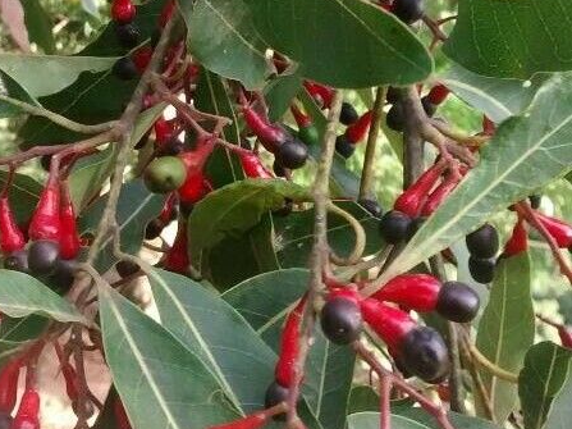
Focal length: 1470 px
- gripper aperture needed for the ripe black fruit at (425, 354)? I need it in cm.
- 1.0 cm
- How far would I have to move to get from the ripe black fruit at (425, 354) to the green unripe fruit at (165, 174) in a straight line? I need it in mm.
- ~92 mm
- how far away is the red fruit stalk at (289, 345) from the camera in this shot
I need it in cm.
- It's roughly 32.0 cm from the lens.
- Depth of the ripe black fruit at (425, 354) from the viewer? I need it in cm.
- Estimated at 30.7 cm.
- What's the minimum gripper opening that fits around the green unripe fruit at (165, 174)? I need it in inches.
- The green unripe fruit at (165, 174): about 0.4 in.
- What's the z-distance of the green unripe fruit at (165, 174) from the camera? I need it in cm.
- I'd estimate 36.7 cm.
